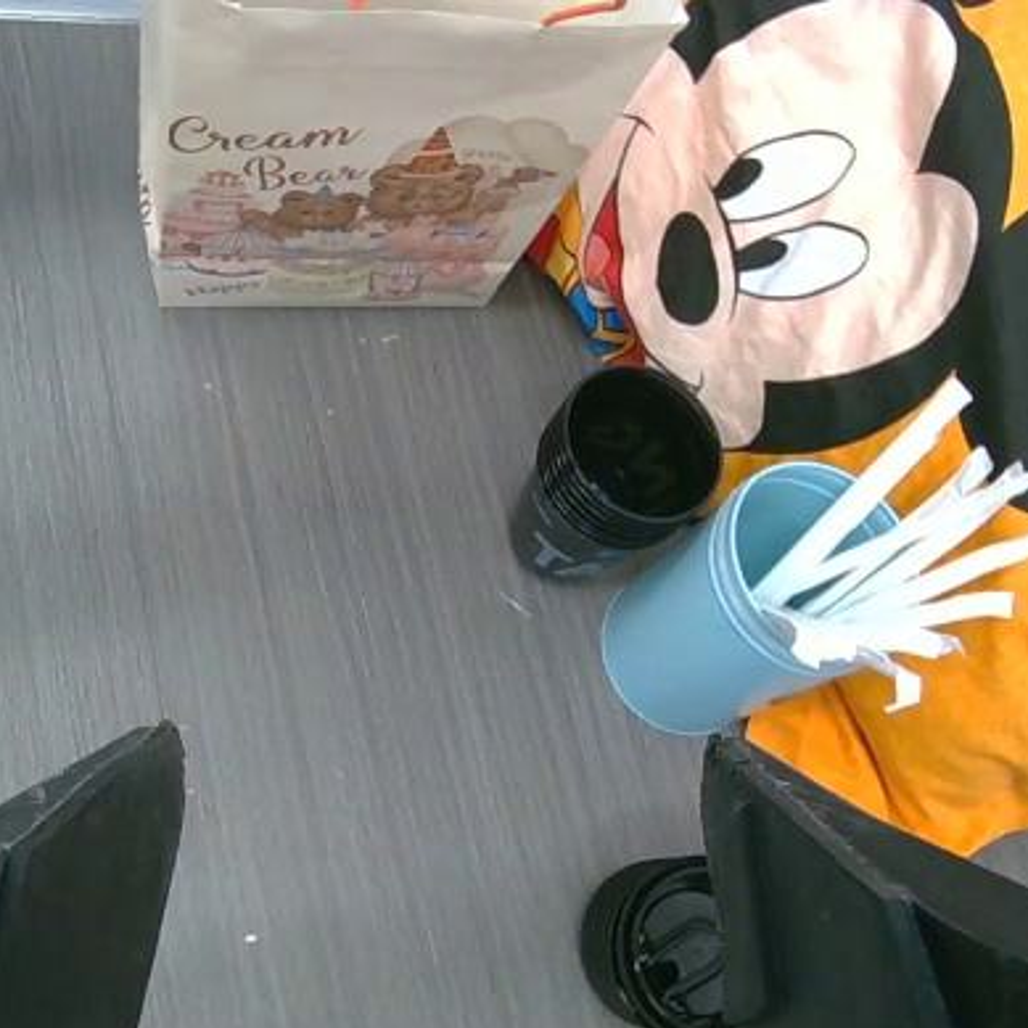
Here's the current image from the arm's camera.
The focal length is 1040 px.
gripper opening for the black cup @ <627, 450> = 8cm.
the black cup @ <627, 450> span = 13cm.
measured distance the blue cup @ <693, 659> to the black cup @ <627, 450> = 13cm.
